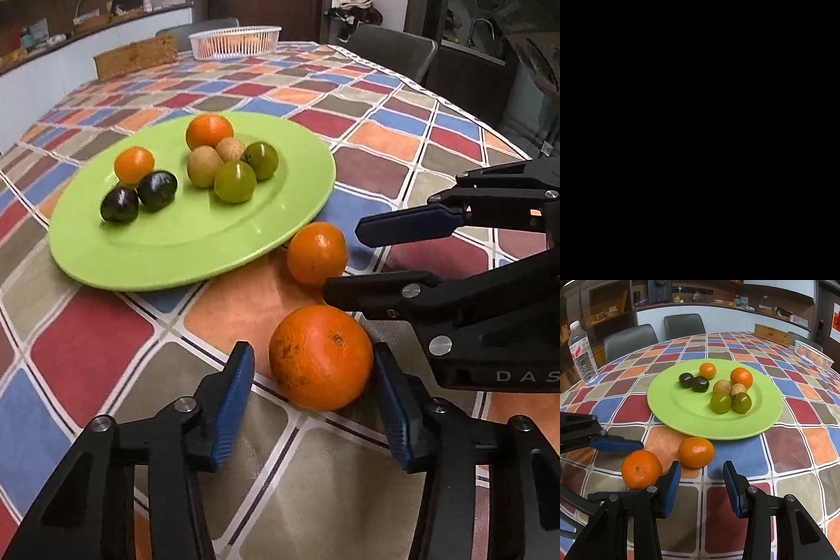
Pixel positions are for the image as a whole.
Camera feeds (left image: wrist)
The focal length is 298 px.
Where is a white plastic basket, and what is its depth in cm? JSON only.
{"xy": [234, 42], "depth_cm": 58.3}
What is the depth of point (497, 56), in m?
1.888
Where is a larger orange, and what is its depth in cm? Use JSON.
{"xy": [321, 357], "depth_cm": 9.7}
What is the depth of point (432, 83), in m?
1.583
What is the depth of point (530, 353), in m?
0.061
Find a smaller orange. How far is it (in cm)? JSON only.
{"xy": [317, 255], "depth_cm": 13.8}
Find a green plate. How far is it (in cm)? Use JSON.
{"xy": [237, 240], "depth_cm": 15.1}
